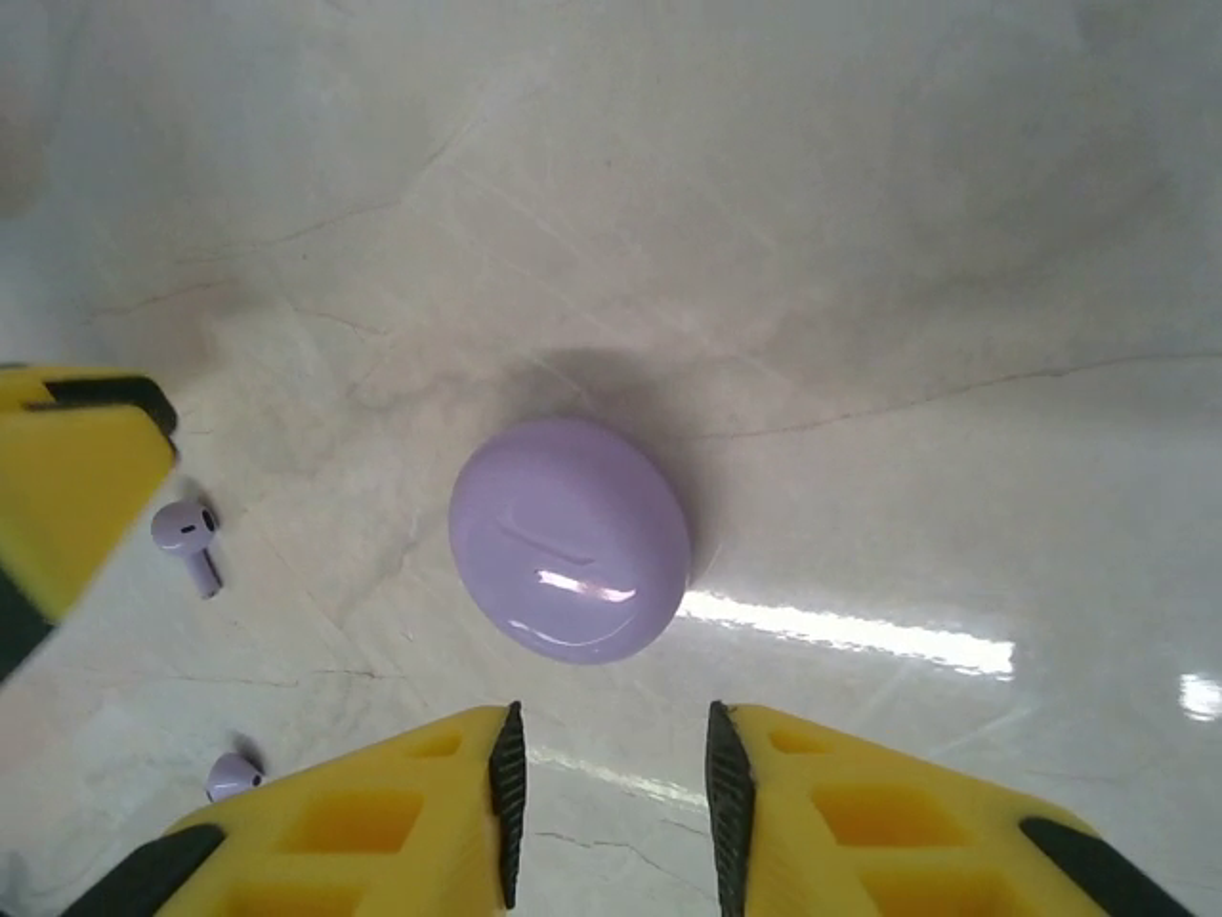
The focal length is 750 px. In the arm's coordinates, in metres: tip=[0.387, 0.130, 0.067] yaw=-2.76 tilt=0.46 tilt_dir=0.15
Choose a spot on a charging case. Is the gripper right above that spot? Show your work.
Charging case: pixel (569, 541)
Going straight down, the gripper lands at: (744, 550)
Error right in the image ≈ -0.026 m
Error up in the image ≈ 0.006 m
Image right, in the arm's axes = (cos(yaw), sin(yaw)) = (cos(-2.76), sin(-2.76)) = (-0.928, -0.372)
Image up, in the arm's axes = (-sin(yaw), cos(yaw)) = (0.372, -0.928)
Move = error right × image right + error up × image up = -0.026 × (-0.928, -0.372) + 0.006 × (0.372, -0.928) = (0.026, 0.004) m
Target = tip + move = (0.387, 0.130) + (0.026, 0.004) = (0.413, 0.134) m
Distance to move = √(0.026² + 0.004²) = 0.026 m
Lined up (within 0.02 m)? 0.026 ≥ 0.02, so no
